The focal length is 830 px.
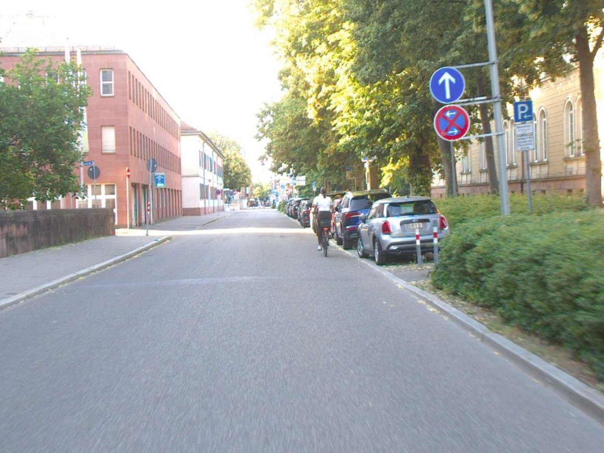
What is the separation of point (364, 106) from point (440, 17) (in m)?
13.0

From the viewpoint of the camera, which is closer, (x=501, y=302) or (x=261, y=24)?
(x=501, y=302)

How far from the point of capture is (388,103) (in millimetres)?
35031

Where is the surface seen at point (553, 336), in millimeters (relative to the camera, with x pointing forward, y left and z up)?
(8422, -2519, -1051)

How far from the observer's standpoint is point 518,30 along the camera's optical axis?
17110mm

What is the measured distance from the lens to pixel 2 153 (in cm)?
2569

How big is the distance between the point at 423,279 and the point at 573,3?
6.34 metres

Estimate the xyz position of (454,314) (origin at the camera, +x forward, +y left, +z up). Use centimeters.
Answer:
(1082, -197, -108)

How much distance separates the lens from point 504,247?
1075 centimetres

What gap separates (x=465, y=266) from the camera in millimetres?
12273

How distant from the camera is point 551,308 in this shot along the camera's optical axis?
8253 mm

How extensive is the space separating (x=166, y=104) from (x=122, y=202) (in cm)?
2362

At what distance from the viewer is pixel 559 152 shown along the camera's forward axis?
2051 inches

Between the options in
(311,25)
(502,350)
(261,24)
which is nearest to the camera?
(502,350)

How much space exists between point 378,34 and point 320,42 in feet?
34.0

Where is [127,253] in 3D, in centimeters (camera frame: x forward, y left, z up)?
(2538, 534, -78)

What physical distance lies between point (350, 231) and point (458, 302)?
12670 mm

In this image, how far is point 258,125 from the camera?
65981 millimetres

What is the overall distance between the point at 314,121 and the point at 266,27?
7877mm

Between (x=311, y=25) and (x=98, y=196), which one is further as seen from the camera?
(x=98, y=196)

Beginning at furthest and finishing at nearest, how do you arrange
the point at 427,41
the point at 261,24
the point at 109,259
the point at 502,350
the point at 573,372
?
the point at 261,24
the point at 427,41
the point at 109,259
the point at 502,350
the point at 573,372

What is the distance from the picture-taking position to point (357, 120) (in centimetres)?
3685

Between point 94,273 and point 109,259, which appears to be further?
point 109,259
